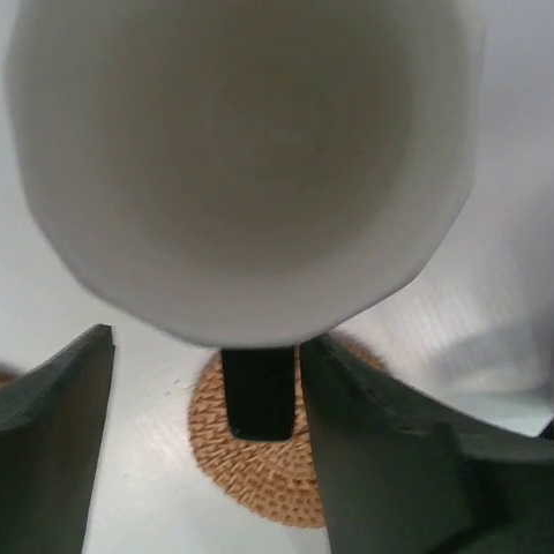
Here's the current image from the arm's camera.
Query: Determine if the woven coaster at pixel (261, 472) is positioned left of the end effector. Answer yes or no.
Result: No.
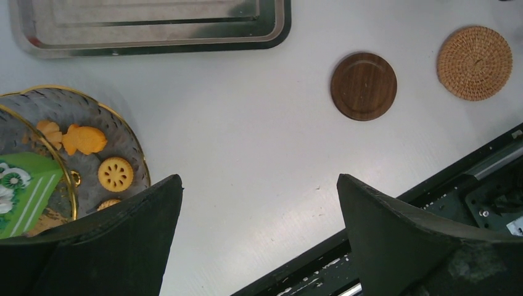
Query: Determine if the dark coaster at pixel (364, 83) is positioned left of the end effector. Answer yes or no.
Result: No.
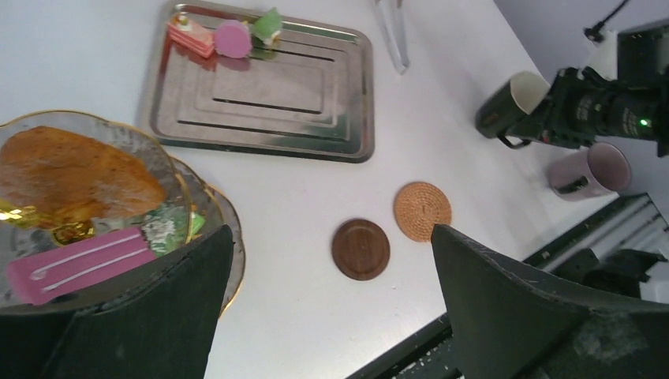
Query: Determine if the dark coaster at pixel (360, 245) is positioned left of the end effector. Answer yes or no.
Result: No.
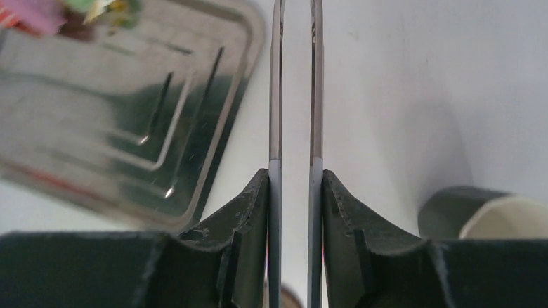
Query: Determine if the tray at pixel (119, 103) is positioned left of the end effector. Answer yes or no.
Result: Yes.
